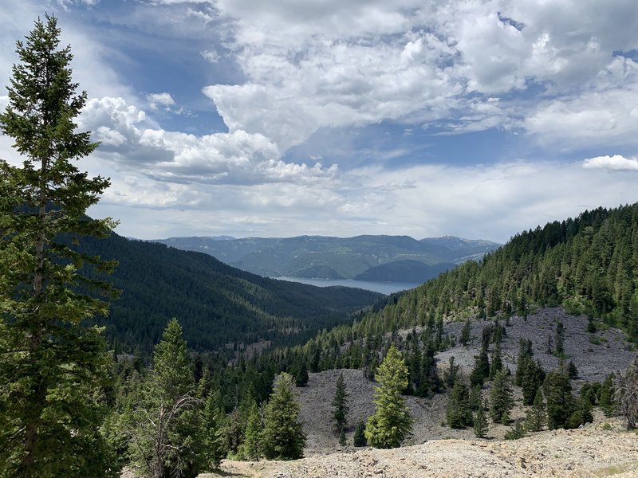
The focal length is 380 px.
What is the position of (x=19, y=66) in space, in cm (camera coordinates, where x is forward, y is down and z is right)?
(1259, -575, -998)

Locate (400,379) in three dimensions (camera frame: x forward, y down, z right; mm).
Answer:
(49281, 18367, 10666)

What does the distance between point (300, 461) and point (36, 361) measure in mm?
20096

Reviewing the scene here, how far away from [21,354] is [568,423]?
7117cm

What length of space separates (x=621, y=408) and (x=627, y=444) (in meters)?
18.0

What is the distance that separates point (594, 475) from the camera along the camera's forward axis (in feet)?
69.3

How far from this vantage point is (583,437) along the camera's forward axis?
31031 millimetres

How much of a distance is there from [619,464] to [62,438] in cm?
2990

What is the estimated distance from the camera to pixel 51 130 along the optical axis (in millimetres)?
12289

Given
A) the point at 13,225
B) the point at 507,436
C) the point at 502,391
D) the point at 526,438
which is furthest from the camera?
the point at 502,391

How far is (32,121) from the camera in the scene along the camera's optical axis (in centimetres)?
1282

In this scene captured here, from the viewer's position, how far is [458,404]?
3098 inches

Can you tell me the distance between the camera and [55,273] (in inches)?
498

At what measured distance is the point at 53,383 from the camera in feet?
39.3

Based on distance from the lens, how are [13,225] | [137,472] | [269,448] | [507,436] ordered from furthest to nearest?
[507,436] → [269,448] → [137,472] → [13,225]

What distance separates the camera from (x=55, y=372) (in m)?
12.2

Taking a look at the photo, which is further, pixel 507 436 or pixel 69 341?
pixel 507 436

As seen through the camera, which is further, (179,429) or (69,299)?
(179,429)

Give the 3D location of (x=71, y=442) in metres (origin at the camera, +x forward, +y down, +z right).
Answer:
(12.77, 6.89, -8.37)

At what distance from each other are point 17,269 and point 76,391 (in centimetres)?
430

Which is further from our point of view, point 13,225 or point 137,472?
point 137,472

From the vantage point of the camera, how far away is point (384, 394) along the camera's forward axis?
48031mm

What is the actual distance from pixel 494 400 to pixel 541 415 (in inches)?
534
